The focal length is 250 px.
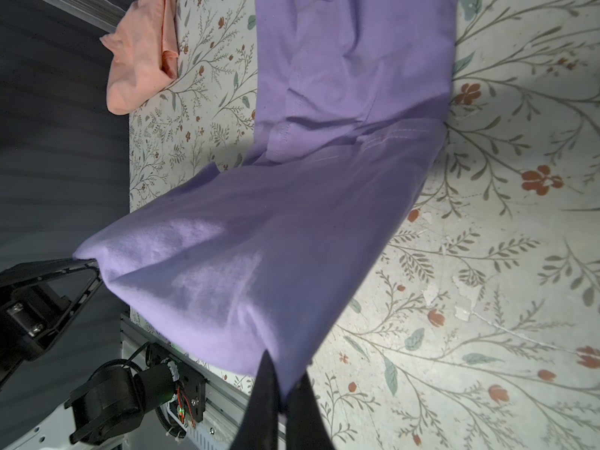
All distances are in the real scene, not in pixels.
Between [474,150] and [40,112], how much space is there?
2.644 ft

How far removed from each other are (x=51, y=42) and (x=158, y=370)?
0.72m

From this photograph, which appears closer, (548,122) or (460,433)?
(548,122)

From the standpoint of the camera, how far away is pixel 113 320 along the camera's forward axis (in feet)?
2.12

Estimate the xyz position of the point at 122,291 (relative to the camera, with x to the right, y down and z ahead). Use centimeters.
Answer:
(-12.3, 4.3, 16.8)

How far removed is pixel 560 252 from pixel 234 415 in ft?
1.34

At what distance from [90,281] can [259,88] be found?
27.1 cm

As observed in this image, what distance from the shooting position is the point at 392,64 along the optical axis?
0.22 m

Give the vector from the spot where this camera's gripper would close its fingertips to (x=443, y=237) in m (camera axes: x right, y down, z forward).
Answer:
(0.121, -0.040, 0.115)

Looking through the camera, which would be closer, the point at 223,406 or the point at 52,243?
the point at 223,406

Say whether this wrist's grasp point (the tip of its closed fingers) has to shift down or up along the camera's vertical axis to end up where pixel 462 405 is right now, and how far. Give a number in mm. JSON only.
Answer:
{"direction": "down", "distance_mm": 81}

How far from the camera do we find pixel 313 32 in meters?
0.27

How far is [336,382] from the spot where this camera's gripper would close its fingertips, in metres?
0.21

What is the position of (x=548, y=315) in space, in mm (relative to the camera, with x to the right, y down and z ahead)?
(161, 55, 176)

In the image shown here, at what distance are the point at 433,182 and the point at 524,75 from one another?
8.3cm

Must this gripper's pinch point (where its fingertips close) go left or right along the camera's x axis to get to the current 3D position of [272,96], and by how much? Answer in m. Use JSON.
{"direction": "left", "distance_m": 0.028}

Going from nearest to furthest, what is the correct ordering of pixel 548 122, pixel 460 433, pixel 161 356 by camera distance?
1. pixel 548 122
2. pixel 460 433
3. pixel 161 356

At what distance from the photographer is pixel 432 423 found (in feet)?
0.71

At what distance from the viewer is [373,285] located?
0.801 feet

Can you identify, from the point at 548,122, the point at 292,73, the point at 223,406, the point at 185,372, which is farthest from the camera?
the point at 185,372

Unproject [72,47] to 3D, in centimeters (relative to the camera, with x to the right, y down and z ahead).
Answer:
(-55.1, -40.3, 56.8)

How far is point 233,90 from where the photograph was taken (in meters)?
0.36

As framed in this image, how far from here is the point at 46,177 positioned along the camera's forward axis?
53.6 cm

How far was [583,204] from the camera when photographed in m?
0.17

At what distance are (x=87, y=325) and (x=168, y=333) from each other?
67.2 cm

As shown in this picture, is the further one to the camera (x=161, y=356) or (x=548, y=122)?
(x=161, y=356)

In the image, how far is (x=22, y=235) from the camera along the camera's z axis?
1.664 ft
